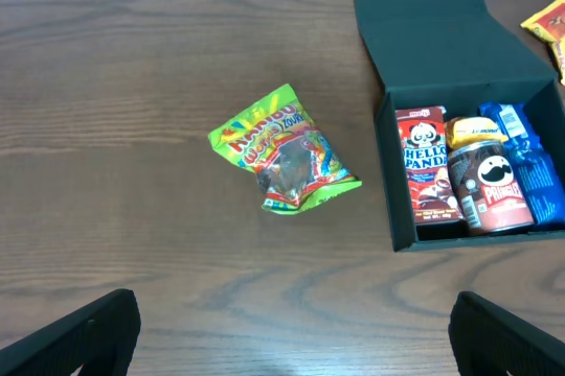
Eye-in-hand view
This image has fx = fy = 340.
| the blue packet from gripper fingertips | 41.5 cm |
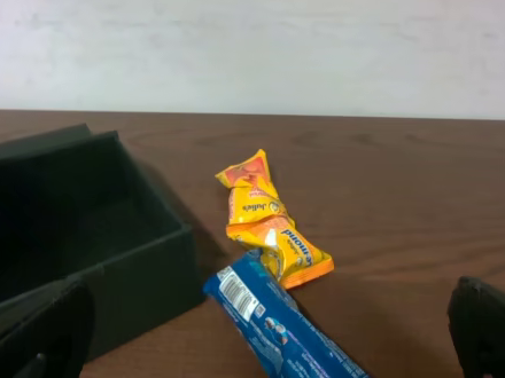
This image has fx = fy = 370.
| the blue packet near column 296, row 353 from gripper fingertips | 14.4 cm |
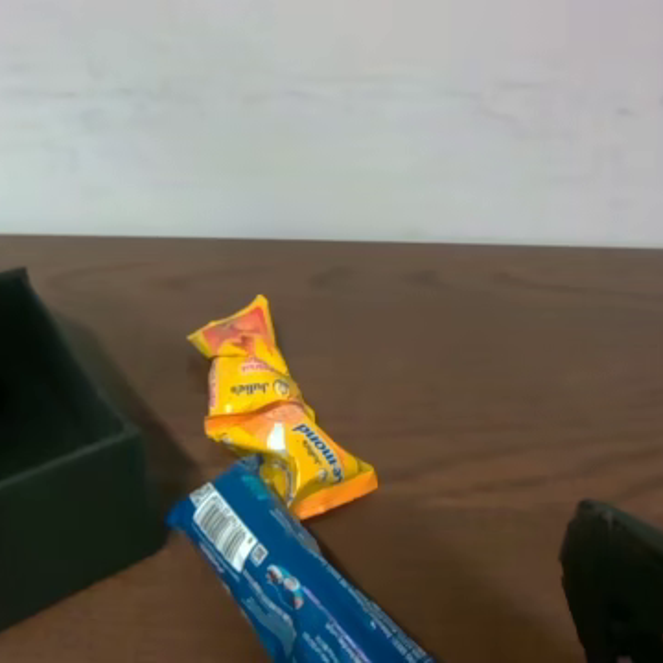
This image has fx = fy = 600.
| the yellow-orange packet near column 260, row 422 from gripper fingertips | 22.5 cm |
